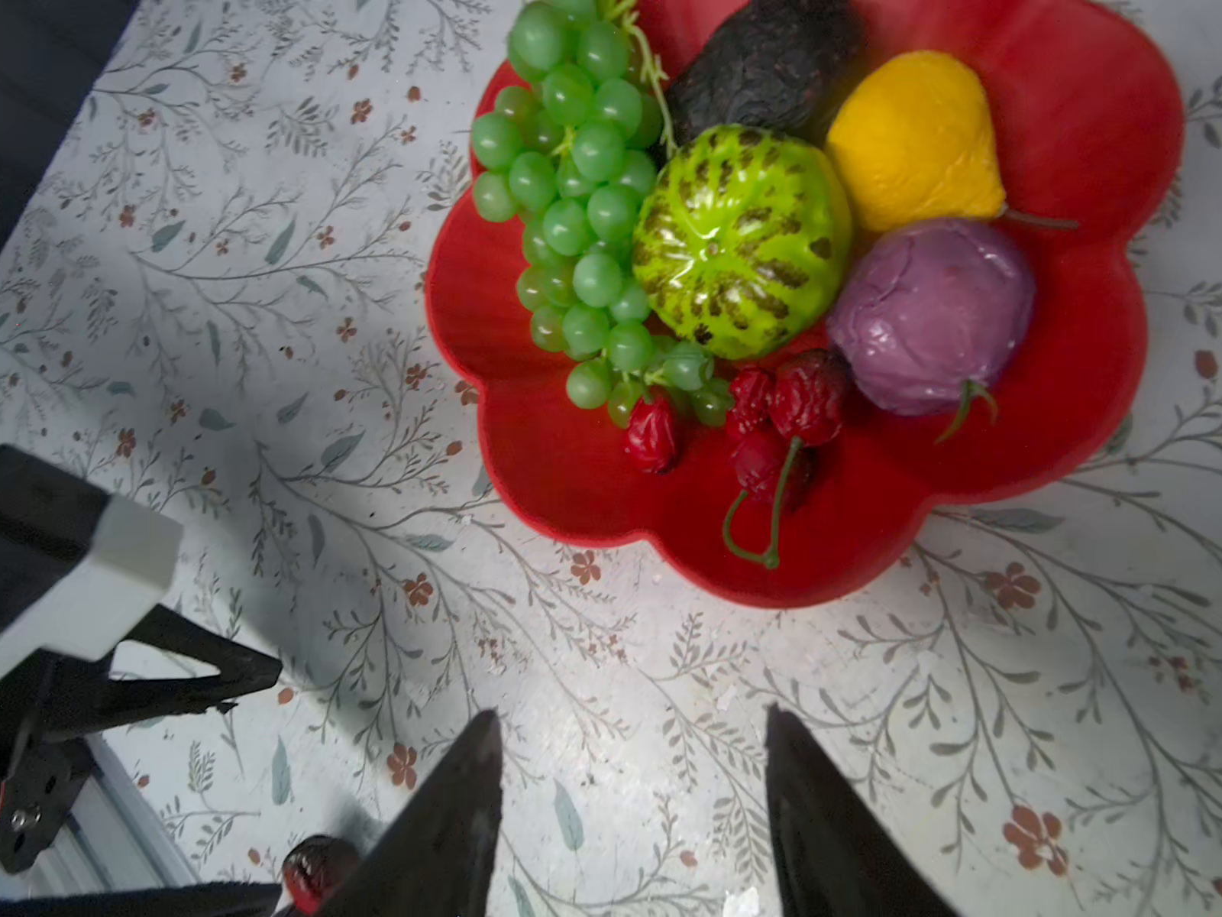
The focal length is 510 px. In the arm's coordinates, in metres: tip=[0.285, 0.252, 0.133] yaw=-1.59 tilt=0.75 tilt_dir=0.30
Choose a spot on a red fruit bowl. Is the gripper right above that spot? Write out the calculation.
Red fruit bowl: pixel (1080, 119)
Where the gripper would land: (717, 650)
Error right in the picture ≈ 0.130 m
Error up in the picture ≈ 0.162 m
Picture right, in the arm's axes = (cos(yaw), sin(yaw)) = (cos(-1.59), sin(-1.59)) = (-0.019, -1.000)
Picture up, in the arm's axes = (-sin(yaw), cos(yaw)) = (1.000, -0.019)
Move = error right × picture right + error up × picture up = 0.130 × (-0.019, -1.000) + 0.162 × (1.000, -0.019) = (0.160, -0.133) m
New position = tip + move = (0.285, 0.252) + (0.160, -0.133) = (0.445, 0.119) m
Length of the move = √(0.160² + (-0.133)²) = 0.208 m
Lined up (within 0.02 m)? 0.208 ≥ 0.02, so no
